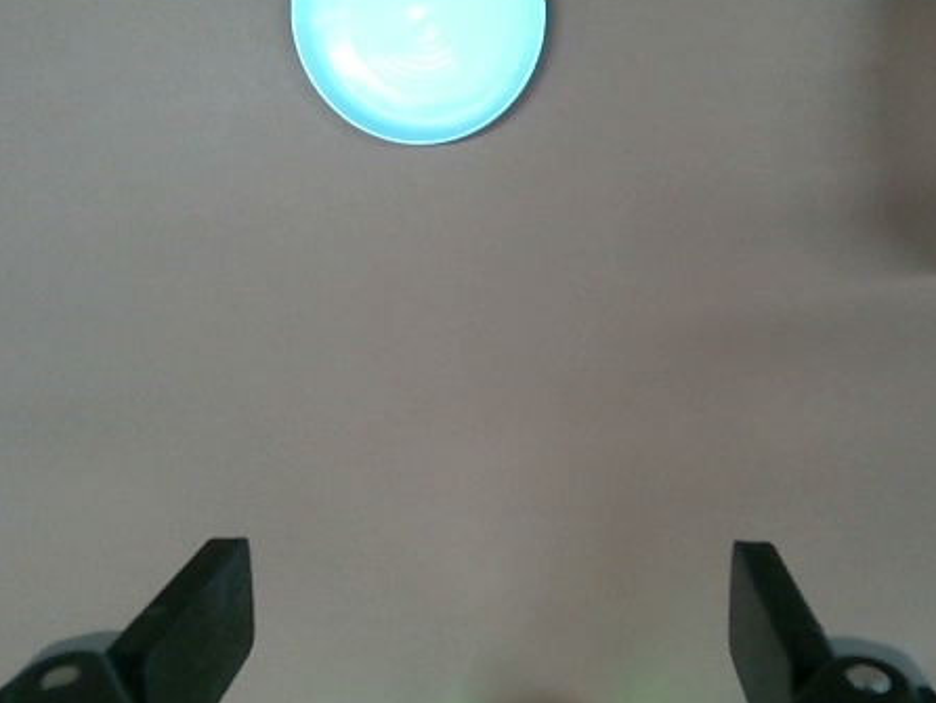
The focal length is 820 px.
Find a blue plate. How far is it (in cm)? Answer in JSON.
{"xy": [418, 11], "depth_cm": 59.6}
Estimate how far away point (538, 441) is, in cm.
66.5
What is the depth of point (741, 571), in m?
0.14
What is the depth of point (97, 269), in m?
0.65
